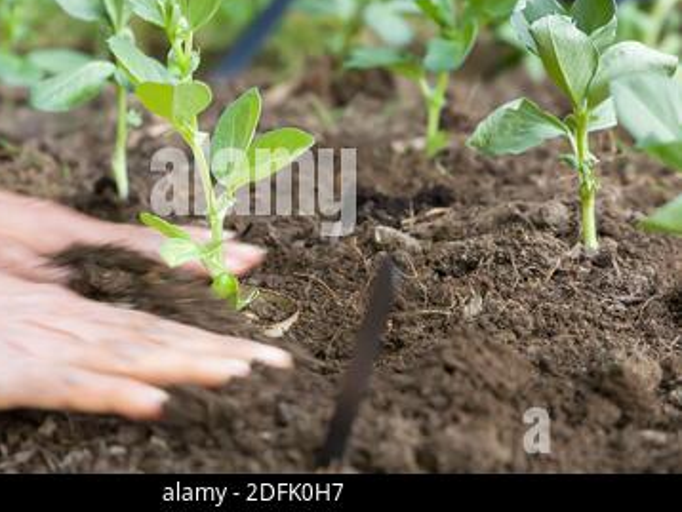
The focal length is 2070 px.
the plant stem at pixel (585, 181) est. width (m): 0.007
the green seedling at pixel (189, 101) z distance from camera (m): 0.857
est. distance the plant stem at pixel (585, 181) to the green seedling at pixel (189, 101) (m): 0.182
the plant stem at pixel (585, 181) overall length (m): 0.061
